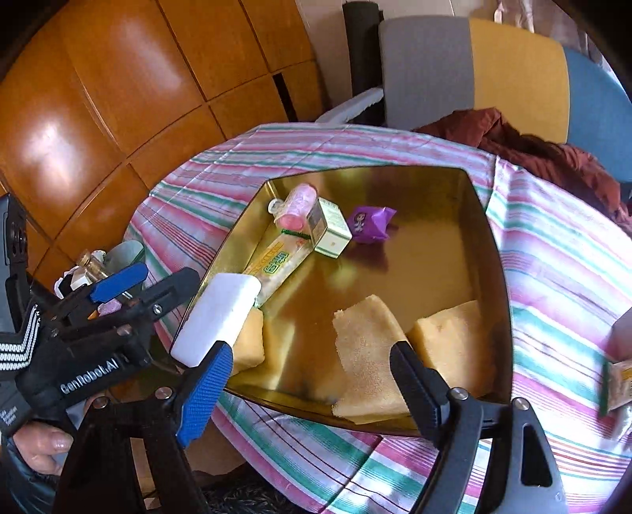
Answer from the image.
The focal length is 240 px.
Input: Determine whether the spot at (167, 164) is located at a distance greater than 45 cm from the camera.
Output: yes
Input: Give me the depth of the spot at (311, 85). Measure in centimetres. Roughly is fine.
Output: Close to 105 cm.
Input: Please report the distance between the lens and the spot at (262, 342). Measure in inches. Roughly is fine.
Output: 9 in or so.
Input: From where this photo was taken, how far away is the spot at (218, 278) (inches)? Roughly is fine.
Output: The spot at (218, 278) sits about 9 in away.
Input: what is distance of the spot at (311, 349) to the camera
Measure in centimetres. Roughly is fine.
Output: 22 cm, roughly.
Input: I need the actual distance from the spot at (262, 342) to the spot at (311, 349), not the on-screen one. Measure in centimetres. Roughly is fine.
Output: The distance is about 5 cm.
